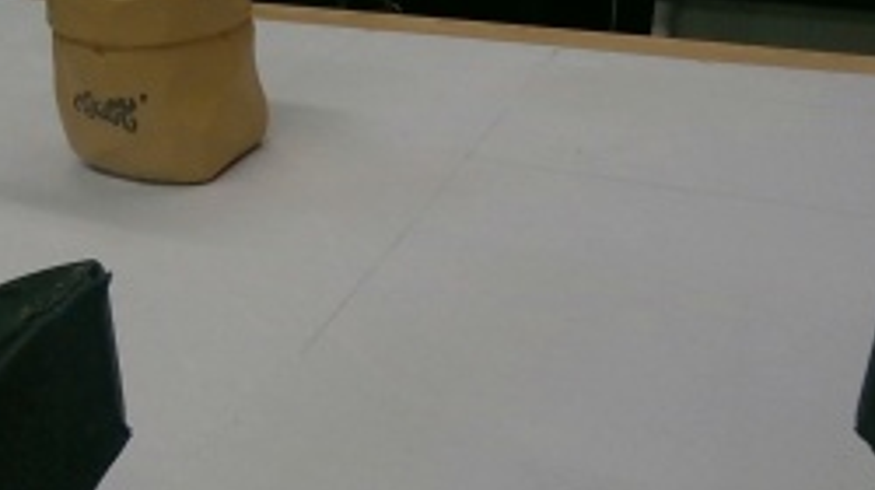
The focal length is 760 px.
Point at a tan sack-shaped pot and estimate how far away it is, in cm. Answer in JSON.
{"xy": [162, 103], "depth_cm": 28.8}
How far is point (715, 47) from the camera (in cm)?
48.1
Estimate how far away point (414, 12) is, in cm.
202.9
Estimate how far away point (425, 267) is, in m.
0.26
